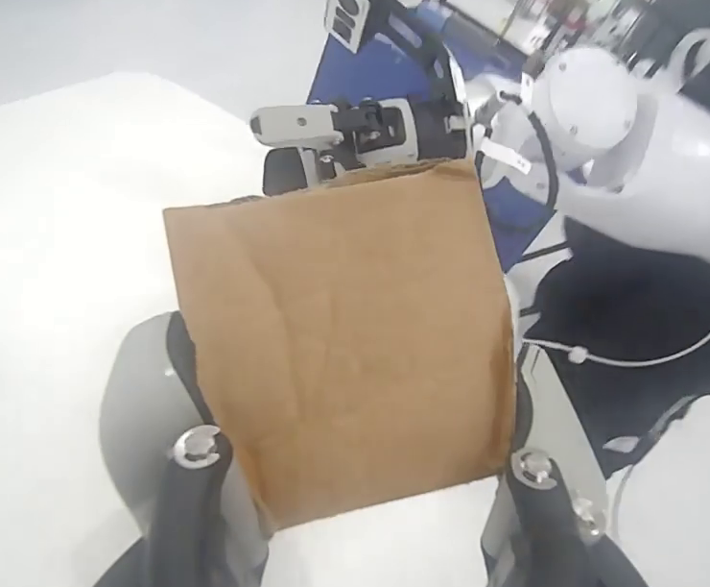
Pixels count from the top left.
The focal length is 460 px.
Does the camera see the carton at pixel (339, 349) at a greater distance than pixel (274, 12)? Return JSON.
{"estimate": false}
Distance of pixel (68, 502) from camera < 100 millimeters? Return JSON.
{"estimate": false}
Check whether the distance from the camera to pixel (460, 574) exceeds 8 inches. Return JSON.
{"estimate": true}
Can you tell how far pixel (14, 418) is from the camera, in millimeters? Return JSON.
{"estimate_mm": 270}
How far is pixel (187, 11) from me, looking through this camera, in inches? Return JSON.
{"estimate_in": 112.9}
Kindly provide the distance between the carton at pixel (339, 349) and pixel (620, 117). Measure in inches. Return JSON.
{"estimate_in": 12.8}
